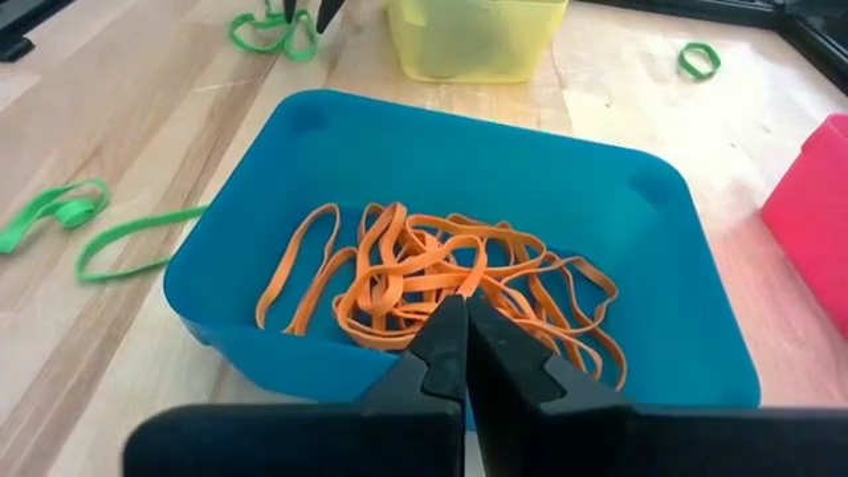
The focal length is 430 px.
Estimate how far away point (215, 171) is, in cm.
25.3
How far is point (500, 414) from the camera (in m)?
0.073
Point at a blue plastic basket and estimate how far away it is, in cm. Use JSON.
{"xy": [349, 150], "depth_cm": 22.0}
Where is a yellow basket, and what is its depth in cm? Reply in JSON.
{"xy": [467, 40], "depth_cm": 33.0}
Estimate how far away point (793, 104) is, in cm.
39.9
